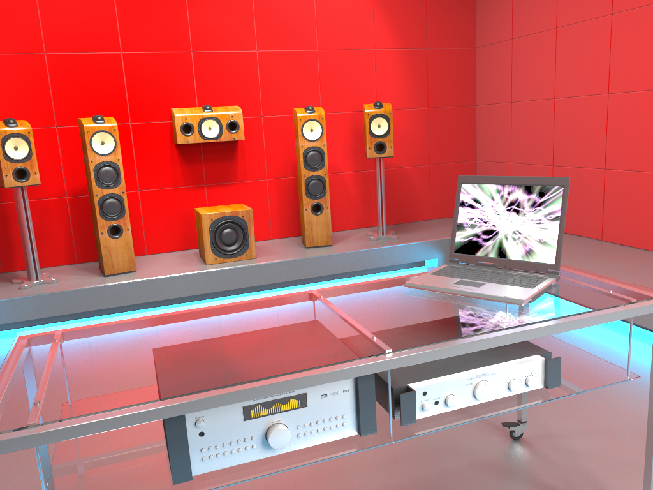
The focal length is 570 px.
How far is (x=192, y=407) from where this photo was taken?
3.40 ft

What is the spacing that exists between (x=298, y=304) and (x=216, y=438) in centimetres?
48

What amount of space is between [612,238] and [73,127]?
3861 mm

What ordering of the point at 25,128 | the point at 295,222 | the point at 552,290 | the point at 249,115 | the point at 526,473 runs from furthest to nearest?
the point at 295,222 → the point at 249,115 → the point at 25,128 → the point at 526,473 → the point at 552,290

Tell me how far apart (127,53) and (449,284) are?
3.44 m

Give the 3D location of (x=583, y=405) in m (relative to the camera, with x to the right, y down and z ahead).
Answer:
(1.03, 0.64, 2.26)

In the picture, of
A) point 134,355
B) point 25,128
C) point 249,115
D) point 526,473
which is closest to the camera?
point 134,355

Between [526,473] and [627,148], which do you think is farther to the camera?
[627,148]

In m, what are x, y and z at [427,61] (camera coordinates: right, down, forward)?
(0.88, -1.59, 4.91)

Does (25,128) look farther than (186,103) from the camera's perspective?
No

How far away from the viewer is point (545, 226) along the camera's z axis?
1599 mm

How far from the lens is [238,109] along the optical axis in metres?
4.23

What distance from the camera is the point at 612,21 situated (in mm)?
3668

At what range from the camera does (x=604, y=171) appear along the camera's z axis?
3.88 m

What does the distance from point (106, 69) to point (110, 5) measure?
1.45 ft

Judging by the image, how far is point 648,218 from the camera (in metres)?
3.60

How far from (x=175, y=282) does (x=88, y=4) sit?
205 cm

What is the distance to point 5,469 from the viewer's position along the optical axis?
6.74ft

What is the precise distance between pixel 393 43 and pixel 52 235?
3102 millimetres

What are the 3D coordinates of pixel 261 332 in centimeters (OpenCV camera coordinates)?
(-15, 20, 132)

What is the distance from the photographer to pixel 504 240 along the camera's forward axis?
1671mm

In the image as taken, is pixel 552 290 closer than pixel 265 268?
Yes

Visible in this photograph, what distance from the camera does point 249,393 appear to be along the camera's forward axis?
3.52 feet
